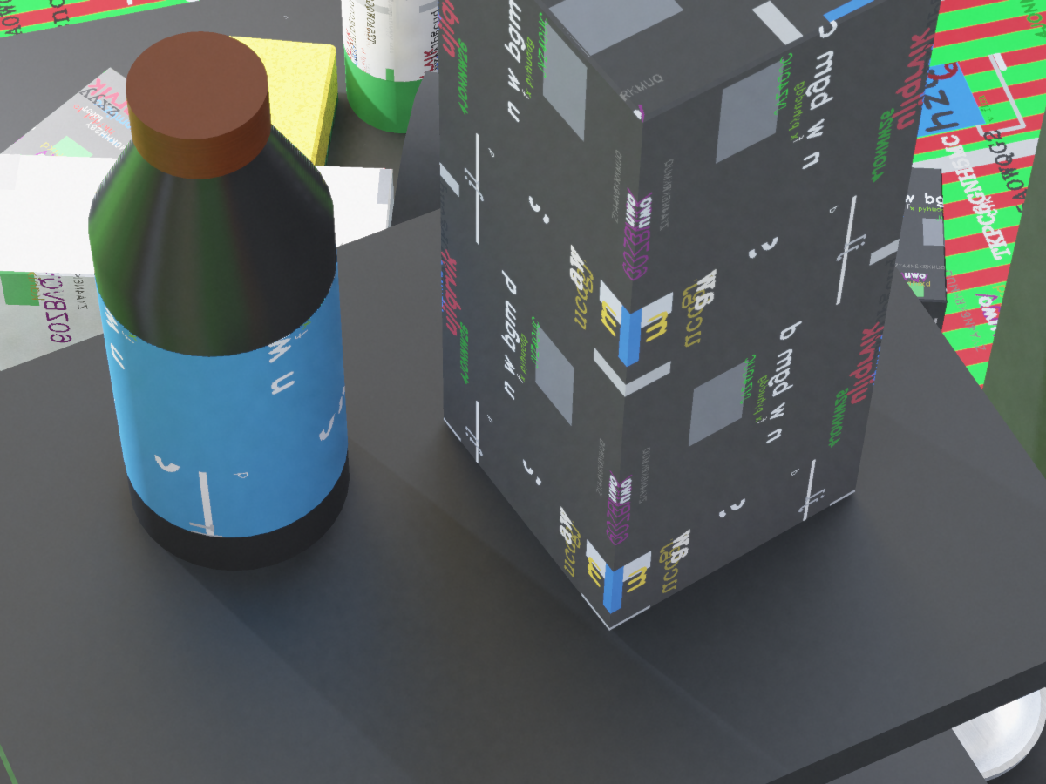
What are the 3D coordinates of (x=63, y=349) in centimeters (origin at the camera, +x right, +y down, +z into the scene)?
(-11.7, -1.1, 80.4)

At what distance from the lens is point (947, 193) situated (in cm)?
244.9

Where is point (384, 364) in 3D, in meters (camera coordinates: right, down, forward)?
(-0.035, -0.007, 0.803)

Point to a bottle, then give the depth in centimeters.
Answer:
(220, 313), 68.2 centimeters

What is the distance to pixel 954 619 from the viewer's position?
0.76 m

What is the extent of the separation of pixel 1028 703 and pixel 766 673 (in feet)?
2.23

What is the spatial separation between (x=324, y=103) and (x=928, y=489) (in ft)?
2.73

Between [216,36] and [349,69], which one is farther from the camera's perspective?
[349,69]

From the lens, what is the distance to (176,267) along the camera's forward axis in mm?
678

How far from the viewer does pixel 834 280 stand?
2.281ft

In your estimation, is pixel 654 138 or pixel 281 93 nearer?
pixel 654 138

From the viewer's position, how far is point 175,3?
255.5 cm

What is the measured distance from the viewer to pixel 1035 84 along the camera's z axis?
2515mm

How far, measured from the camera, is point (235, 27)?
1654 millimetres

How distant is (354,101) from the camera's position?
1614mm

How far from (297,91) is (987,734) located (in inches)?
18.59

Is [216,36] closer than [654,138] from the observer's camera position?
No
